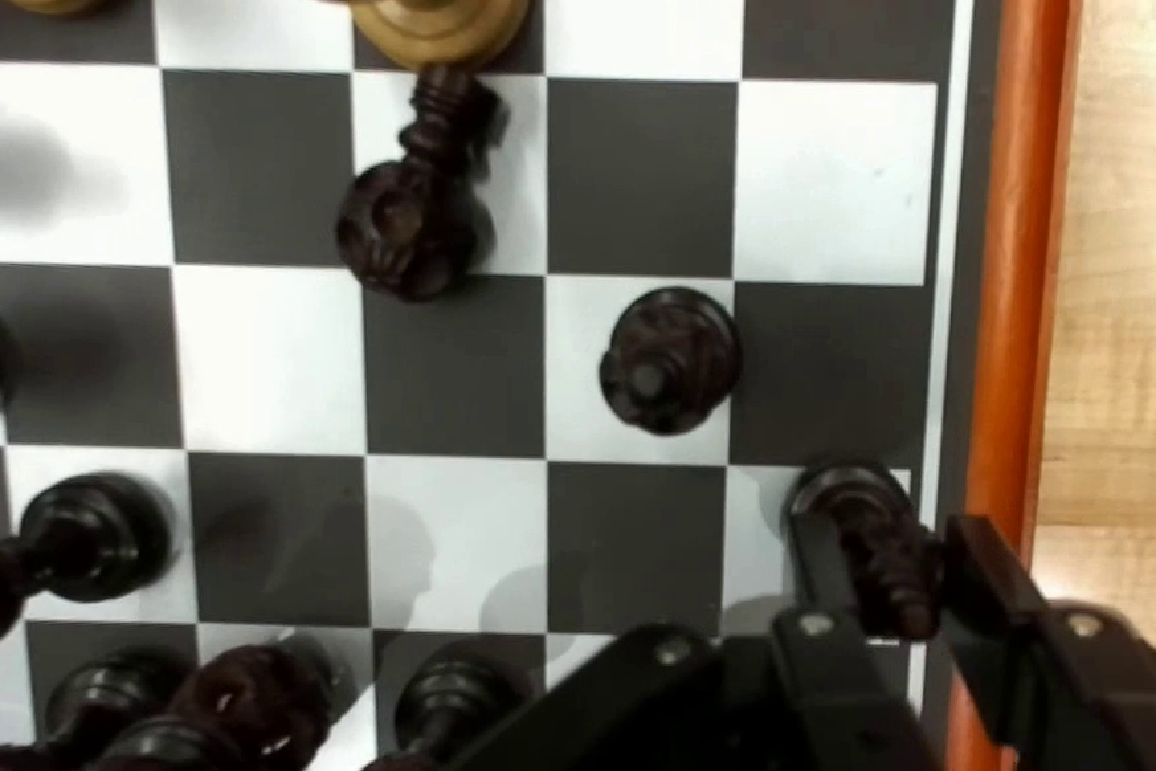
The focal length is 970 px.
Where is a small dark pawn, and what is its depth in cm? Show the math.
Location: (416, 219)
Opposite edges: (373, 289), (494, 93)
Span in pixels = √((494 - 373)² + (289 - 93)²) = 230 px
Physical span ≈ 4.5 cm
Depth = focal length × physical span / span in pixels = 970 × 4.5 / 230 = 19.0 cm
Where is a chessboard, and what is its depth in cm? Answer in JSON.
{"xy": [421, 500], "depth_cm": 21.4}
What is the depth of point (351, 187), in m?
0.183
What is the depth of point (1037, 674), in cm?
12.5
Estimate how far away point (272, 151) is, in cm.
20.1
